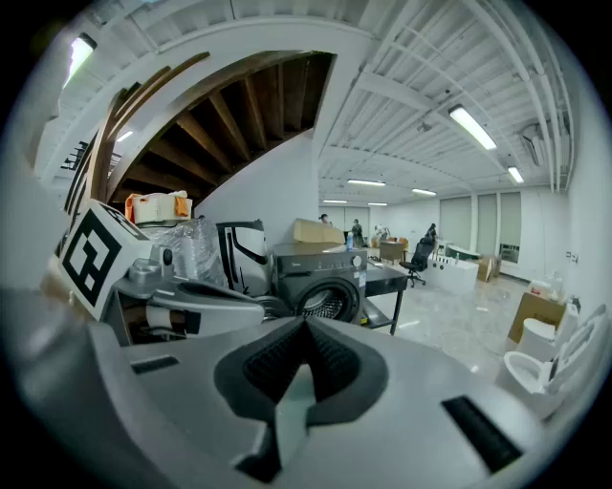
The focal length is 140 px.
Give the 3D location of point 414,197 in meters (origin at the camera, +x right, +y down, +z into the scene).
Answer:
(3.961, -1.824, 4.539)

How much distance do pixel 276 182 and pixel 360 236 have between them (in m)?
4.013

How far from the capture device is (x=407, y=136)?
1789mm

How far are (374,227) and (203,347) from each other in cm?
585.7

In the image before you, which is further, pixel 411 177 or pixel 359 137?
pixel 411 177

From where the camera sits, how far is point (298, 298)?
2.620 feet

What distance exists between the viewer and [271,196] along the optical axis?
1.855 metres

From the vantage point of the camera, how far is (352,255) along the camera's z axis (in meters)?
0.857

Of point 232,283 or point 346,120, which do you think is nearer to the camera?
point 232,283

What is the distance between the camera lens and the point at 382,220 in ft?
17.139

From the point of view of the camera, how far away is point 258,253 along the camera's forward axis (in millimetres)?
1501

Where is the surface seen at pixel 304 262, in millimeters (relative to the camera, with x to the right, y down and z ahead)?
(-22, 89, 777)

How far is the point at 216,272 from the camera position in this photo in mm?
872

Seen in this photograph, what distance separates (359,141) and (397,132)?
0.700 meters

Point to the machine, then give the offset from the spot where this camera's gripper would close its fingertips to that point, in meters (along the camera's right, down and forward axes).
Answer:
(319, 277), offset (0.071, 0.128, 0.705)

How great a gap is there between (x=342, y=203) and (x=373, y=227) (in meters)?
1.517

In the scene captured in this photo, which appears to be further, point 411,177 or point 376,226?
point 376,226

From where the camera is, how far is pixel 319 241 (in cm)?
141.0
